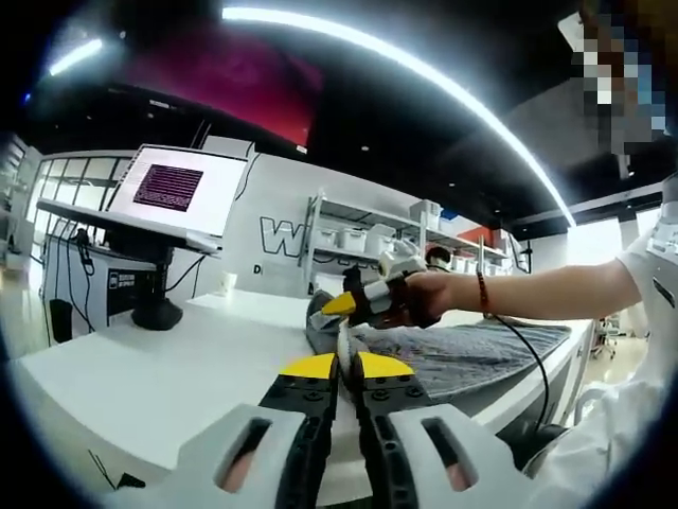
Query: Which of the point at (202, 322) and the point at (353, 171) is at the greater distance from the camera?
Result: the point at (353, 171)
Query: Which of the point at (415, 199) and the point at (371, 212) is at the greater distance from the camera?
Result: the point at (415, 199)
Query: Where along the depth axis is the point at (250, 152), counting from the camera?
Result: 2.73 m
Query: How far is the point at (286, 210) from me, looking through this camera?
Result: 2.98 m
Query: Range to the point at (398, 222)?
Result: 3.04 m
